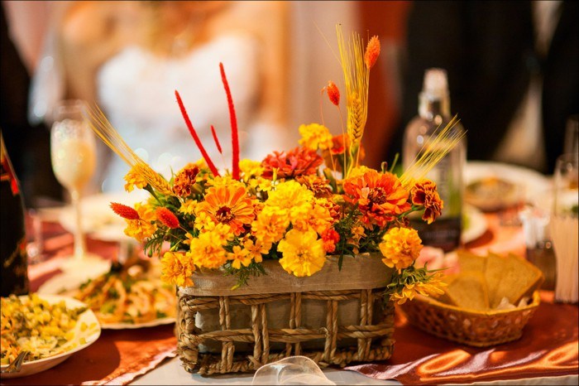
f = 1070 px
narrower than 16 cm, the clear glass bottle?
Yes
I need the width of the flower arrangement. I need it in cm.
Approx. 33 cm
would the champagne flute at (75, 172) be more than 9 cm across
No
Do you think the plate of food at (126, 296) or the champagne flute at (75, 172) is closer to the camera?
The plate of food
